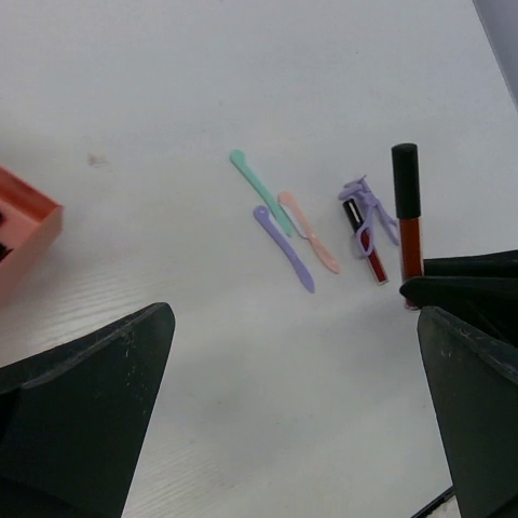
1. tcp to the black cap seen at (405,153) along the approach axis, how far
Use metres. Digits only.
0.098
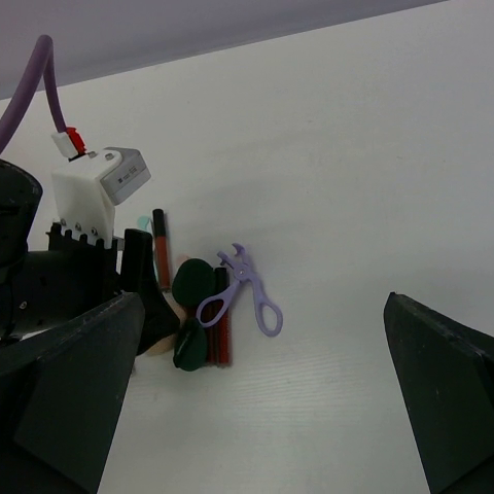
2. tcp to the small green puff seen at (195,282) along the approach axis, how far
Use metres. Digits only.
0.163
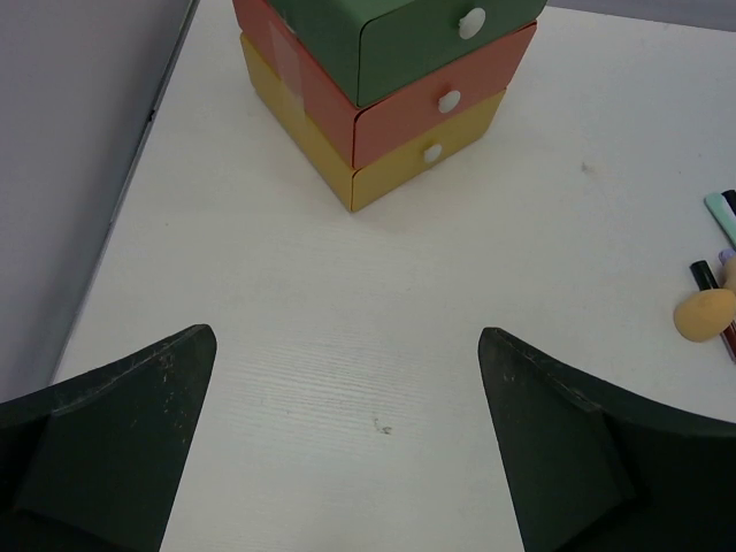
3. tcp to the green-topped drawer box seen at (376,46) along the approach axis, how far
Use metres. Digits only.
0.197
